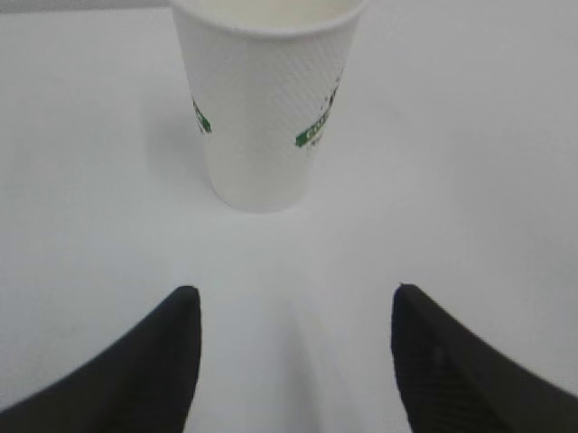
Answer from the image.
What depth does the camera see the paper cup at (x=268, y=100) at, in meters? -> 0.176
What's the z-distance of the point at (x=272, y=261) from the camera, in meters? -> 0.220
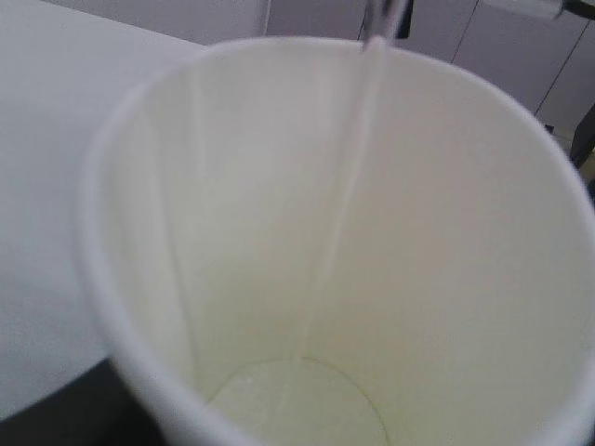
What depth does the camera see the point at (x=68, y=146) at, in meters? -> 0.324
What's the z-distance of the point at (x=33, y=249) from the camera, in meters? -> 0.246
